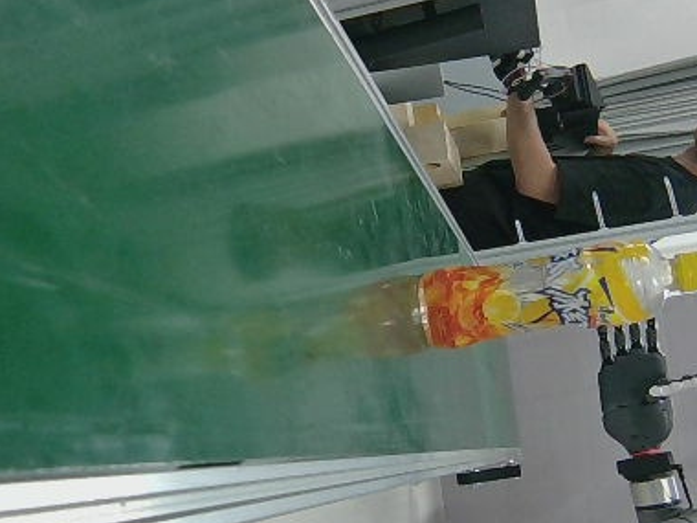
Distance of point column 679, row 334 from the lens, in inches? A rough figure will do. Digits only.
66

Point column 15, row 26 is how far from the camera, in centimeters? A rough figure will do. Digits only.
19

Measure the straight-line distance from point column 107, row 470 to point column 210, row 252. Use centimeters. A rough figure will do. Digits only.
9

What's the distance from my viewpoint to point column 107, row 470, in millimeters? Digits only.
197

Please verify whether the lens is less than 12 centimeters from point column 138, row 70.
nope

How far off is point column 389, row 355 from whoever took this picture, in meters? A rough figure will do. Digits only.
0.54

